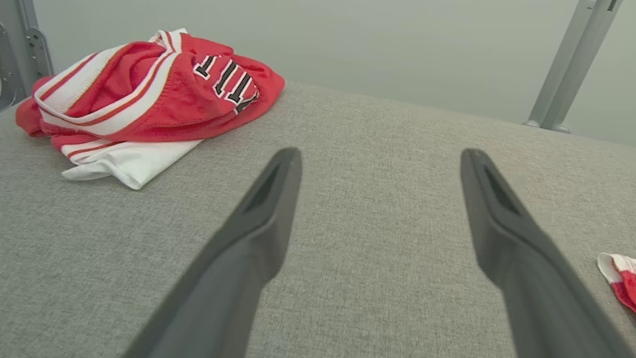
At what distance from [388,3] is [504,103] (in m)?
0.291

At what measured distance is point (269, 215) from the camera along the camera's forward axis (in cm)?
8.6

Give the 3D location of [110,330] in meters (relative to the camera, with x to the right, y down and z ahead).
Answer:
(-0.099, 0.072, 0.212)

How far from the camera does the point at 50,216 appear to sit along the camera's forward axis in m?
0.264

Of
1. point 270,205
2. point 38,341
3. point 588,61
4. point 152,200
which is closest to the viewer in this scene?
point 270,205

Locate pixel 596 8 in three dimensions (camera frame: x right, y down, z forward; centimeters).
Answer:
(46.6, -28.5, 59.6)

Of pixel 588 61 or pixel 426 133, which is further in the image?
pixel 588 61

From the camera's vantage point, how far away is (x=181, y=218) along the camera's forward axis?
0.269 m

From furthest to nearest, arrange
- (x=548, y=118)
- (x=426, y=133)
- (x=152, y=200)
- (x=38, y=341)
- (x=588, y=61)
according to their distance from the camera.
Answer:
(x=548, y=118), (x=588, y=61), (x=426, y=133), (x=152, y=200), (x=38, y=341)

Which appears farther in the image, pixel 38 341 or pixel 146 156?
pixel 146 156

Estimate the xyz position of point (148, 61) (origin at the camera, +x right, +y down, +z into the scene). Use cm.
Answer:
(-13.0, -9.2, 31.9)

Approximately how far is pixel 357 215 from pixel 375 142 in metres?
0.100

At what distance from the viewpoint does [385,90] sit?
744 millimetres

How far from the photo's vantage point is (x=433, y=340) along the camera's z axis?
8.44 inches

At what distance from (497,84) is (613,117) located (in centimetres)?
24.3

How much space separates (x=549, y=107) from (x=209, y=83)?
662 mm

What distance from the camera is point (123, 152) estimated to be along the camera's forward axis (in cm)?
28.5

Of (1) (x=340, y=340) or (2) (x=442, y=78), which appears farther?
(2) (x=442, y=78)

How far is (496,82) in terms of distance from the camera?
2.286 ft

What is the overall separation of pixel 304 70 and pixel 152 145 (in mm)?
492

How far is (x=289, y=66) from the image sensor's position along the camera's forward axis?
75.1 centimetres

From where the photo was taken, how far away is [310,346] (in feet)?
0.690

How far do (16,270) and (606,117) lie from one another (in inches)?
34.39
